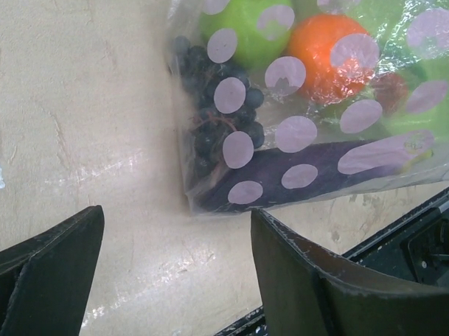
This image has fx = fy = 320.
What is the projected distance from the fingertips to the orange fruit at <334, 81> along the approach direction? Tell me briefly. Close to 9 cm.
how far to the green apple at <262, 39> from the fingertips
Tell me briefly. 14 cm.
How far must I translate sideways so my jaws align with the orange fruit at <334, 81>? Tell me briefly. Around 10 cm right.
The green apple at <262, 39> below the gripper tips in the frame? No.
